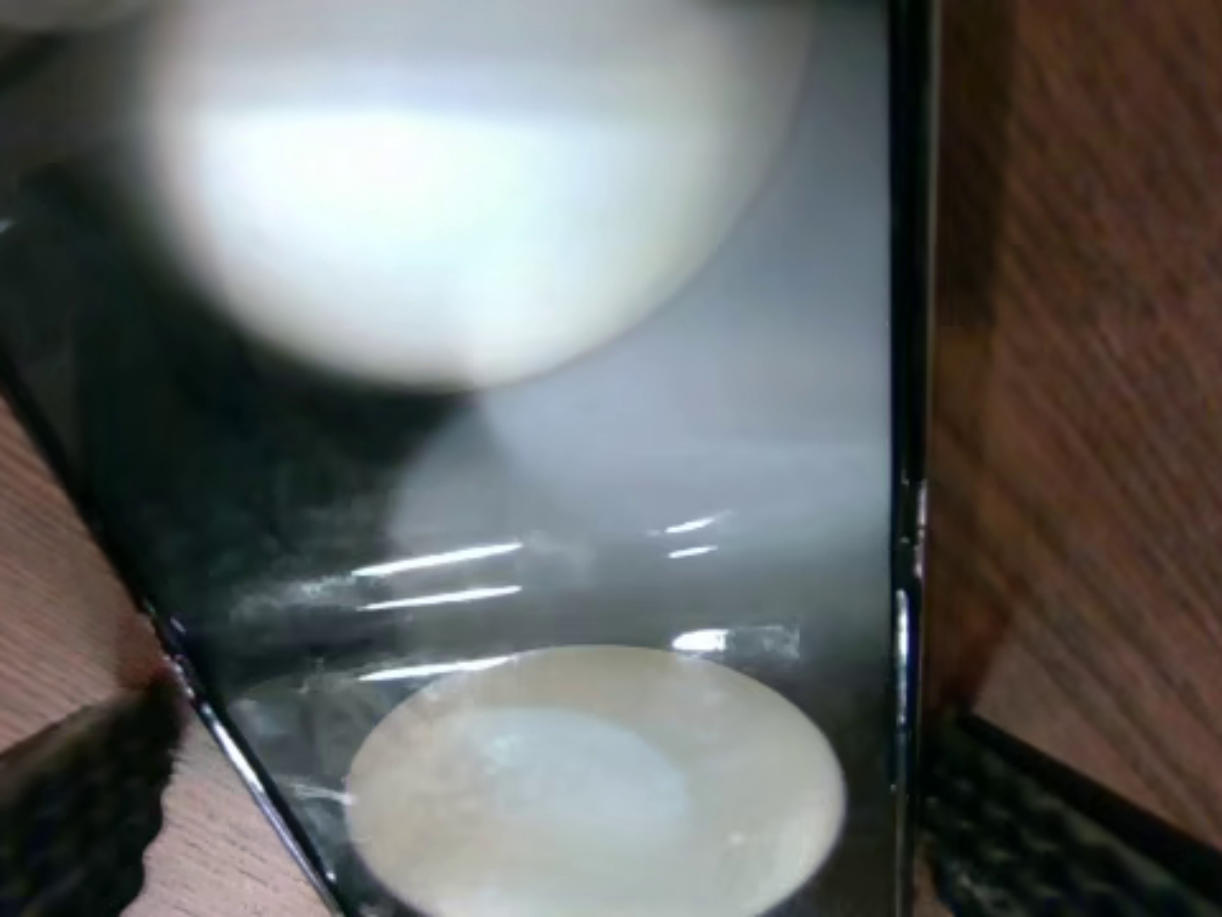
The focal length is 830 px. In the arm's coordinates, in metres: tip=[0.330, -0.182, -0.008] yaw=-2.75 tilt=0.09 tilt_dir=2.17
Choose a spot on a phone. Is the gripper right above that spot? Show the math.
Phone: pixel (388, 518)
Where the gripper would land: (548, 752)
Offset right in the image ~ -0.015 m
Offset up in the image ~ 0.032 m
Image right, in the arm's axes = (cos(yaw), sin(yaw)) = (cos(-2.75), sin(-2.75)) = (-0.924, -0.382)
Image up, in the arm's axes = (-sin(yaw), cos(yaw)) = (0.382, -0.924)
Move = offset right * image right + offset up * image up = -0.015 * (-0.924, -0.382) + 0.032 * (0.382, -0.924) = (0.026, -0.024) m
Goal = tip + move = (0.330, -0.182) + (0.026, -0.024) = (0.356, -0.206) m
Distance to move = sqrt(0.026**2 + (-0.024)**2) = 0.035 m
Lined up (within 0.02 m)? 0.035 >= 0.02, so no
